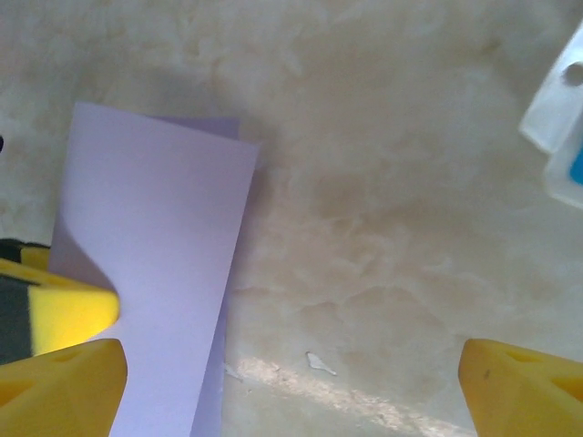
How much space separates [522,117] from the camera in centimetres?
13.6

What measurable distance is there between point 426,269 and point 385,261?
17mm

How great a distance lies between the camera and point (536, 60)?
0.134 meters

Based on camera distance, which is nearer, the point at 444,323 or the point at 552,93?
the point at 552,93

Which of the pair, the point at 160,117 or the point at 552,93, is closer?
the point at 552,93

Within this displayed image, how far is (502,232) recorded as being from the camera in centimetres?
13.9

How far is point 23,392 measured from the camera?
67mm

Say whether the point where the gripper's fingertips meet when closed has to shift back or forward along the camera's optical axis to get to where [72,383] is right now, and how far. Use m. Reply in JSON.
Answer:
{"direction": "back", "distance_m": 0.020}

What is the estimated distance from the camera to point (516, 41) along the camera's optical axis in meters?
0.137

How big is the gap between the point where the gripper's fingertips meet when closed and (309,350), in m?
0.087

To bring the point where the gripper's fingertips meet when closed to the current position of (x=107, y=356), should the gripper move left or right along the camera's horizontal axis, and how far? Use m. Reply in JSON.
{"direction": "left", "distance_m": 0.045}

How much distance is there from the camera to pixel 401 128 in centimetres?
15.6

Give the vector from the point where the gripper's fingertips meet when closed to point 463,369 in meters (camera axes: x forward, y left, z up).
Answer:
(0.000, -0.045, -0.003)

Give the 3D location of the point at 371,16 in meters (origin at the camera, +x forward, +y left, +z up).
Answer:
(0.162, -0.036, 0.094)

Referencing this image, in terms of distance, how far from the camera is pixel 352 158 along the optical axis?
6.53 inches

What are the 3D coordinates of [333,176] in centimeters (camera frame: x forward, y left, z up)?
(17.0, -2.0, 2.2)

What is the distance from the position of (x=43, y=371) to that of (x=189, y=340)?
0.109 meters

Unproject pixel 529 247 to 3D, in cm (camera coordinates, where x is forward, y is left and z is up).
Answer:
(13.5, -9.0, -0.9)

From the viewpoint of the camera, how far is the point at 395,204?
15.7 centimetres

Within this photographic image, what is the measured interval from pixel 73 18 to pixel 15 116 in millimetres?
99

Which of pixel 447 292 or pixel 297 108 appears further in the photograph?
pixel 297 108

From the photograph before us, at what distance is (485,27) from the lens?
0.142 meters

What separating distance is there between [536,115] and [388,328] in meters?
0.102

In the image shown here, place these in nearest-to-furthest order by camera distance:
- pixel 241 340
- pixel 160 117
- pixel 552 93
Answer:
pixel 552 93 → pixel 241 340 → pixel 160 117

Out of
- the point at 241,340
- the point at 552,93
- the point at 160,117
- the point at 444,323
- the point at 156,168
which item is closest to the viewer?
the point at 552,93

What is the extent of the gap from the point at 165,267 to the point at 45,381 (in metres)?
0.106
